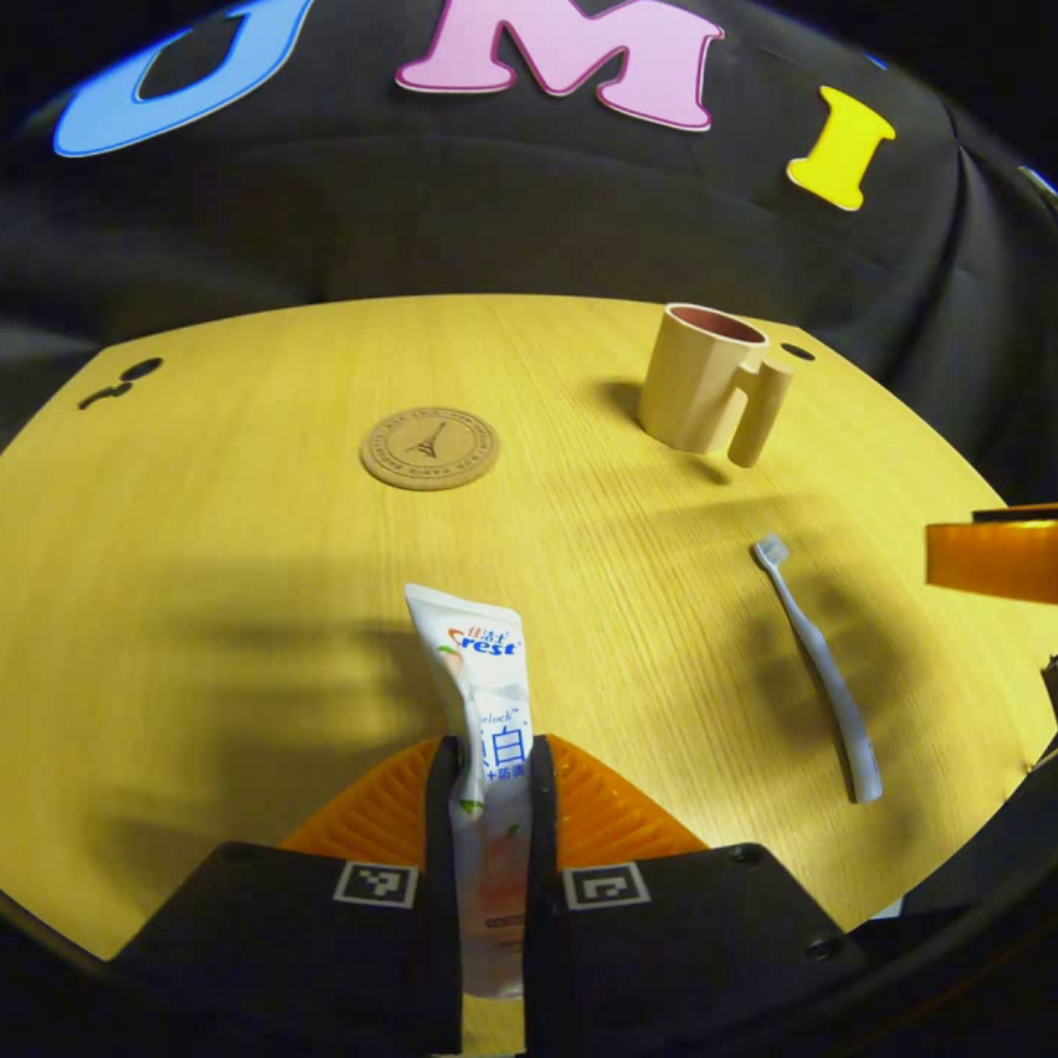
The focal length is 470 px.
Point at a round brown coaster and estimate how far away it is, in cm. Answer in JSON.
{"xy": [431, 445], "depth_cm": 28.8}
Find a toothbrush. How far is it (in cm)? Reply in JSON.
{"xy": [770, 548], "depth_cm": 24.9}
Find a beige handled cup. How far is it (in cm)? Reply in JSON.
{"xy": [711, 394], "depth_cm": 27.3}
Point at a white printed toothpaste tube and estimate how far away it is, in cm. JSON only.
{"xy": [470, 634], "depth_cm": 13.8}
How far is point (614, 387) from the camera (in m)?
0.367
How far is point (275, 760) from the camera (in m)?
0.154
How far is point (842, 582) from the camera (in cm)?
23.7
